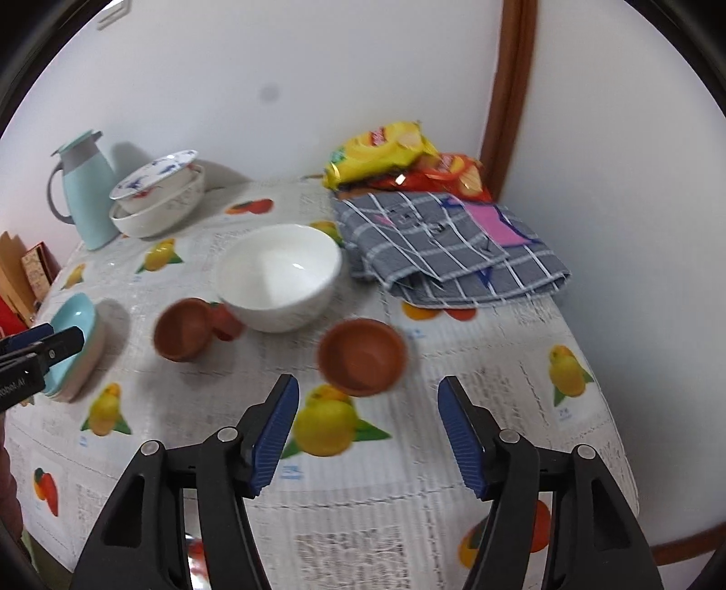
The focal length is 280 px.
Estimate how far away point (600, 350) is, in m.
0.324
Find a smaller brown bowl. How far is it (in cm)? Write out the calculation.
Position in the image: (361, 356)
Opposite edges: (324, 334), (400, 378)
Span in pixels = sqrt((400 - 324)^2 + (378 - 334)^2) = 88 px
Physical span ≈ 7.2 cm
Distance = focal length * physical span / span in pixels = 280 * 7.2 / 88 = 22.9 cm
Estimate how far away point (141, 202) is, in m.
0.299
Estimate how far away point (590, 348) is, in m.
0.347
